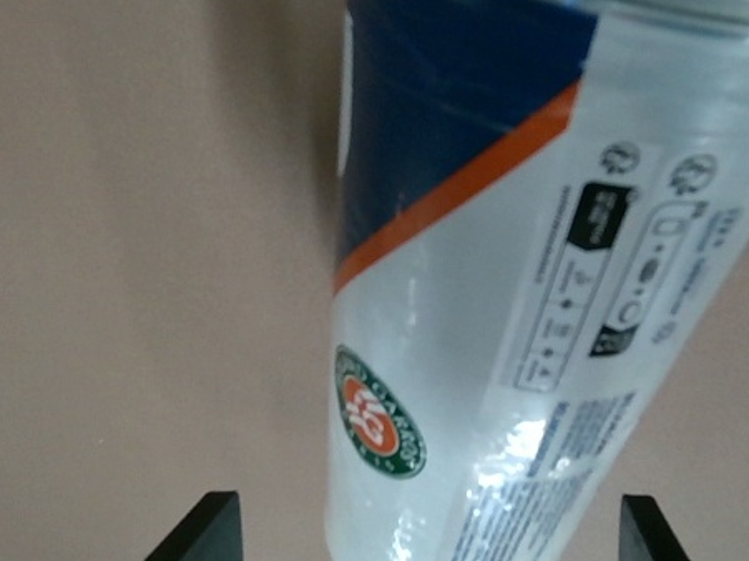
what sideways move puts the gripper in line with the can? Right 2 cm
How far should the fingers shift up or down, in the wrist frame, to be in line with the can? Up 9 cm
